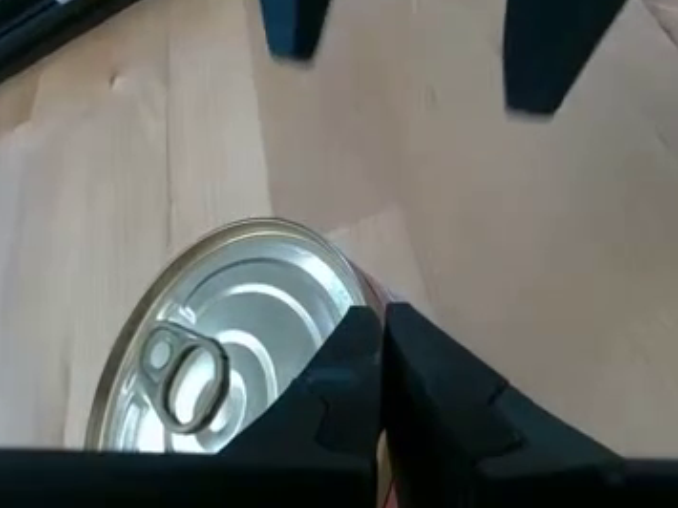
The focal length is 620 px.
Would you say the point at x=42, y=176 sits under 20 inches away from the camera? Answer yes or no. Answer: yes
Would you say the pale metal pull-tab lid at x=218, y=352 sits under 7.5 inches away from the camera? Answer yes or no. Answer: yes
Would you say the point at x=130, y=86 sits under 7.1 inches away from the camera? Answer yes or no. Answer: no
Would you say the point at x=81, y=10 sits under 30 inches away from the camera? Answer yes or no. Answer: yes
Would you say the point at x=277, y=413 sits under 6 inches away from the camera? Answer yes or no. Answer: yes
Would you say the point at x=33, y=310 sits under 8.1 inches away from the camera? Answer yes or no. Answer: no
